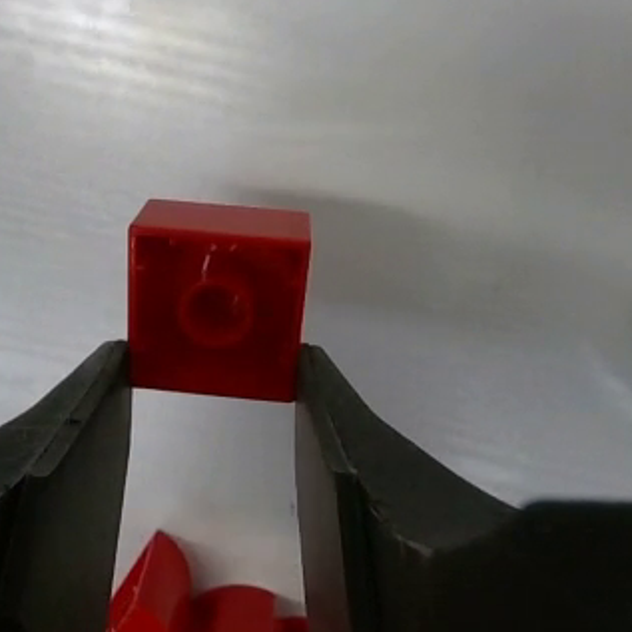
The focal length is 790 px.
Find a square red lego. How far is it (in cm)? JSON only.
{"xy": [220, 290], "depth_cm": 13.9}
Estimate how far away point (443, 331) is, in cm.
19.6
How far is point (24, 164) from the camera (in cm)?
19.3
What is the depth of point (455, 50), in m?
0.180
